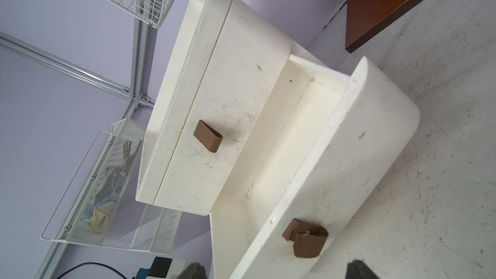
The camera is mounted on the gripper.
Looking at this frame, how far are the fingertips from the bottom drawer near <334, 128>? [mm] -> Approximately 98 mm
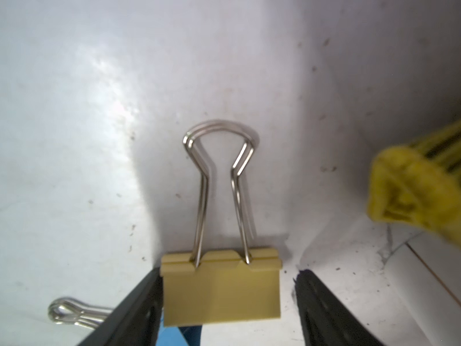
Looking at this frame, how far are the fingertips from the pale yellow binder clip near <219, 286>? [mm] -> Approximately 13 mm
